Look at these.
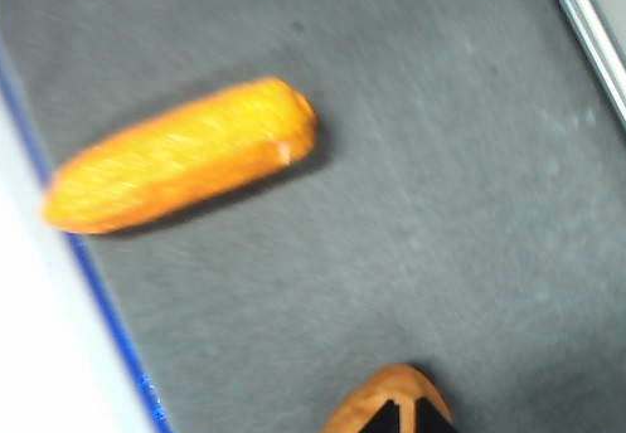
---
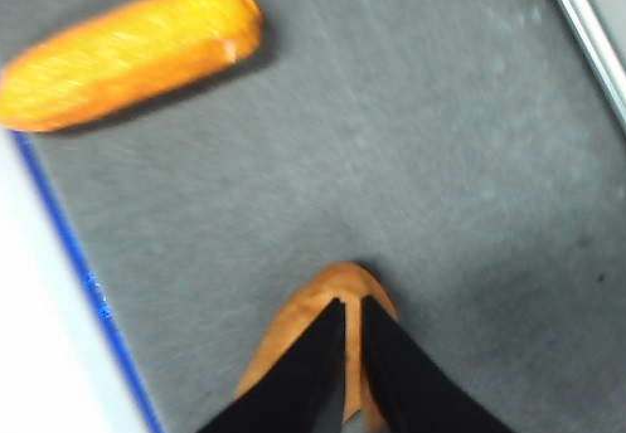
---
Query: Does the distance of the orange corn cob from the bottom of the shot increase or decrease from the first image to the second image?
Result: increase
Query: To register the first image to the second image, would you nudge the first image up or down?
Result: up
